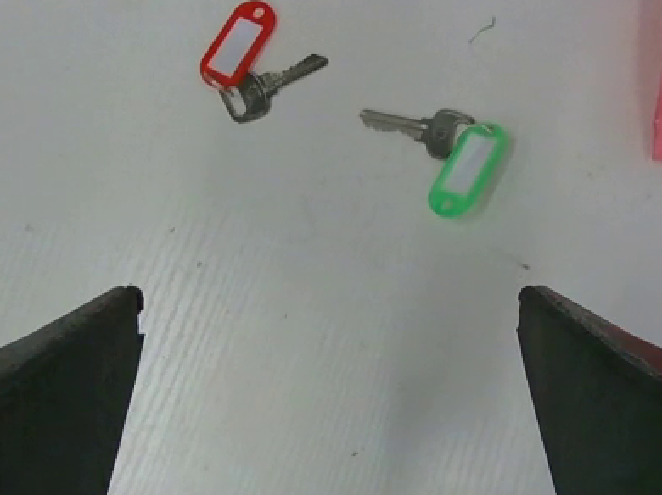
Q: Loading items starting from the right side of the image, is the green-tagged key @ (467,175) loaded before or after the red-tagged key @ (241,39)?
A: before
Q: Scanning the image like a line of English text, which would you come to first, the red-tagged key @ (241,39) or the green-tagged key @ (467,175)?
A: the red-tagged key
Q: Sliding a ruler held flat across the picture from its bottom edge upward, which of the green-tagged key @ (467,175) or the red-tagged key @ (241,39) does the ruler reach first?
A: the green-tagged key
